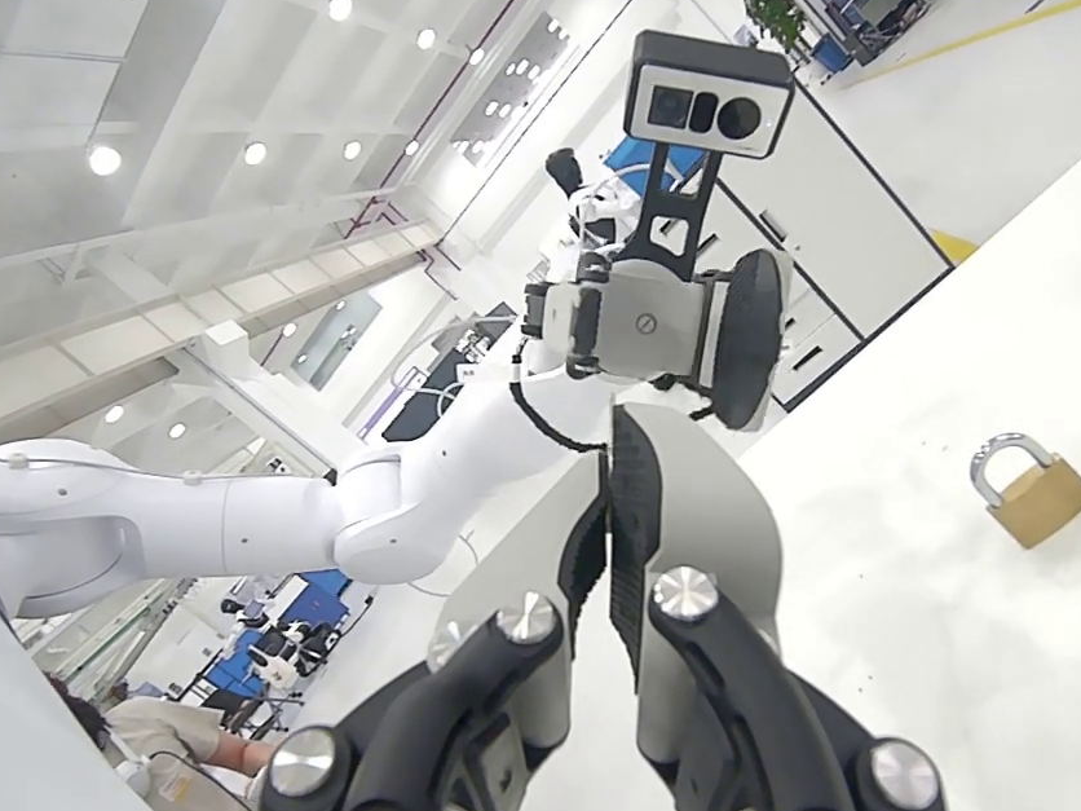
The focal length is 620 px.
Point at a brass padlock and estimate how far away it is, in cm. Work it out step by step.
Location: (1048, 494)
Edges: (993, 514), (1057, 455)
Apparent size = √((1057 − 993)² + (514 − 455)²) = 87 px
Real size ≈ 4.1 cm
Distance = focal length × real size / apparent size = 620 × 4.1 / 87 = 29.2 cm
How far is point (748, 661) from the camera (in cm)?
7.9
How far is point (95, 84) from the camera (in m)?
3.251
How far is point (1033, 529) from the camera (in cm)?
31.2
